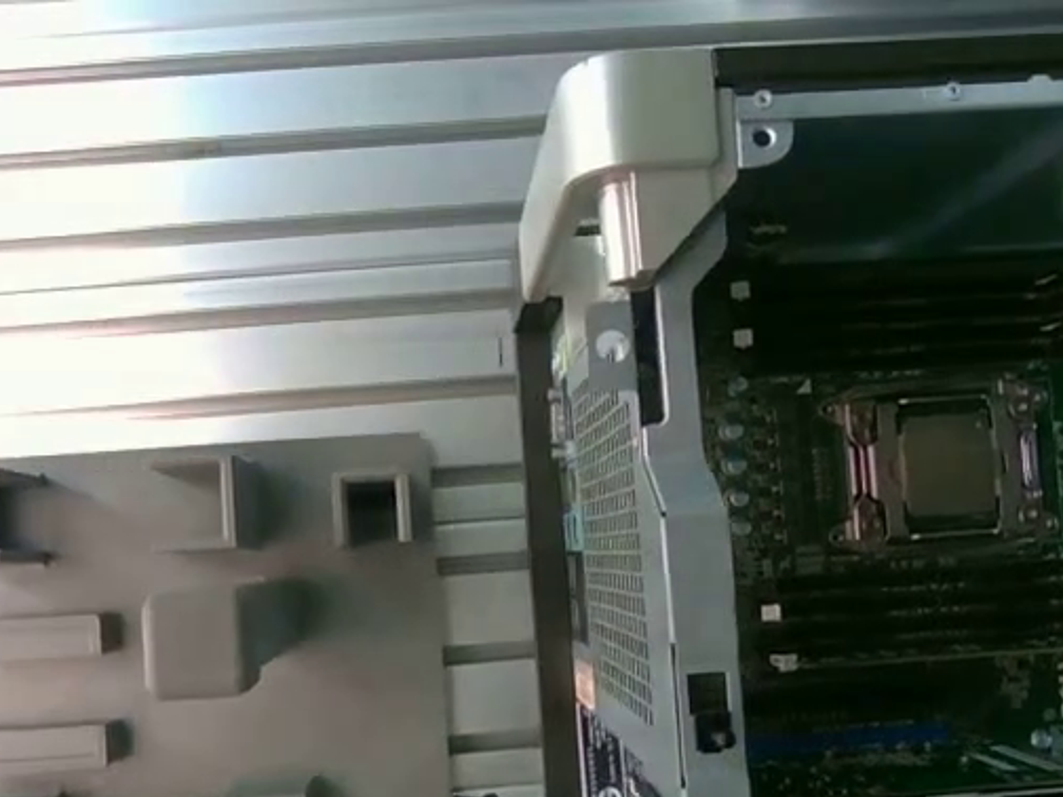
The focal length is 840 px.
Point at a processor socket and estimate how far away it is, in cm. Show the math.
Pixel: (943, 462)
Endpoints: (845, 472), (1037, 457)
Size in the image = √((1037 - 845)² + (472 - 457)²) = 193 px
Real size ≈ 8.5 cm
Distance from the camera = focal length · real size / size in the image = 840 · 8.5 / 193 = 37.0 cm
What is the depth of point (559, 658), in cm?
35.5
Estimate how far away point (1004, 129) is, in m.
0.234
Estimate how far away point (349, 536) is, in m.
0.333
